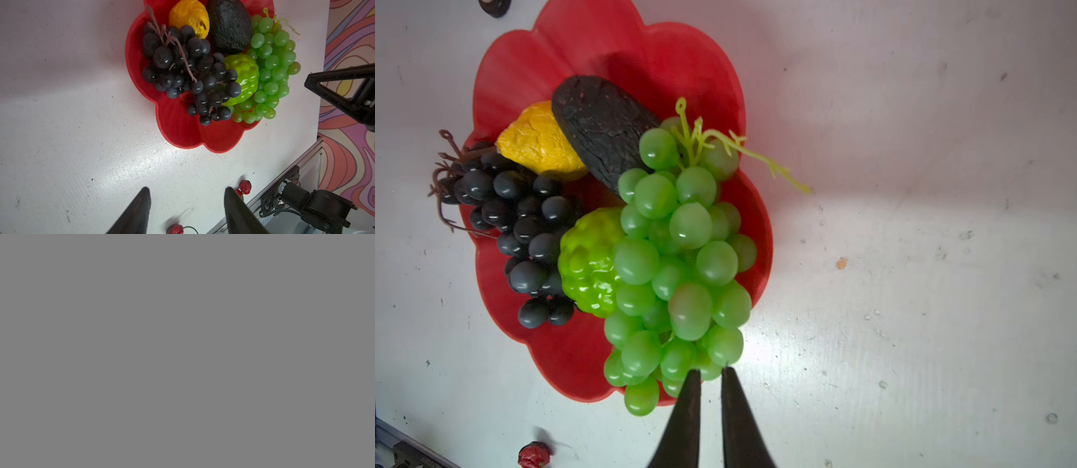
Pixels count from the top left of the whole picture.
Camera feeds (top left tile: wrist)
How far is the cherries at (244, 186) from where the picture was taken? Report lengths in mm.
328
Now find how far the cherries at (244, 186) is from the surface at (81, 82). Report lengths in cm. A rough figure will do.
36
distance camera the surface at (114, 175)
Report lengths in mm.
195
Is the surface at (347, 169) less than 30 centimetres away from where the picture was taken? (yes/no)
No.
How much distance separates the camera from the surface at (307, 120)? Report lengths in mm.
473
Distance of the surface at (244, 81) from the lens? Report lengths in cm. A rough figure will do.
19
